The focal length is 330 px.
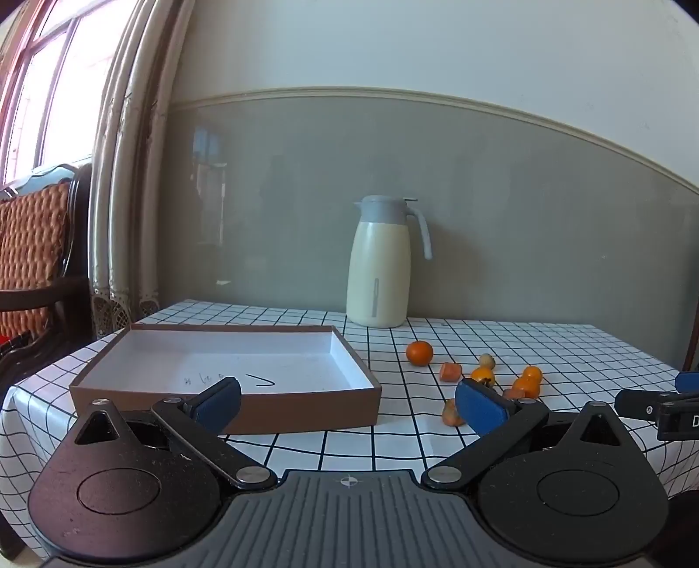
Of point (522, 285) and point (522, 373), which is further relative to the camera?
point (522, 285)

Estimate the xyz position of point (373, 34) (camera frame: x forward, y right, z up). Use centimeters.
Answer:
(68.5, 6.7, 74.5)

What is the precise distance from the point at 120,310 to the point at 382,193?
0.73 meters

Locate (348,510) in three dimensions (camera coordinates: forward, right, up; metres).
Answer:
(0.051, 0.000, -0.038)

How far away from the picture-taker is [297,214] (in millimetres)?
783

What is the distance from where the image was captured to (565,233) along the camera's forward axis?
755 mm

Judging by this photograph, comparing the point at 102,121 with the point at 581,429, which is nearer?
the point at 581,429

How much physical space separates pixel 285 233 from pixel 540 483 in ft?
2.61

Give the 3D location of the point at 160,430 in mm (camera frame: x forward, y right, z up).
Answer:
(77, -54, -37)

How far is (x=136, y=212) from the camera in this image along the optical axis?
70.1cm

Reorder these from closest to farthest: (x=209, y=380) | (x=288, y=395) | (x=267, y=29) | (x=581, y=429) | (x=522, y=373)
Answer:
1. (x=581, y=429)
2. (x=288, y=395)
3. (x=209, y=380)
4. (x=522, y=373)
5. (x=267, y=29)

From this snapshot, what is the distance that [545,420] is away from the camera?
79 millimetres

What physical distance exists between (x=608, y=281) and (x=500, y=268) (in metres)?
0.41

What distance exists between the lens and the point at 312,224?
0.79 metres

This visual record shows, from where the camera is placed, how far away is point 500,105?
70.1 cm

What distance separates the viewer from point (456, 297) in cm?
80.3

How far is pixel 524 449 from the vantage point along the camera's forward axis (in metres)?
0.07

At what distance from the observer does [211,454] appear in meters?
0.07

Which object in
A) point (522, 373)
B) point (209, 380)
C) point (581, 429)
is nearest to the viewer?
point (581, 429)

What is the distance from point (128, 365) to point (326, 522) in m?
0.47

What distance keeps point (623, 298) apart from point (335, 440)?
1019 mm

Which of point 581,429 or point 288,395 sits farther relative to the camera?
point 288,395

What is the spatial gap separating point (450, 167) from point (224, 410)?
79.4 cm
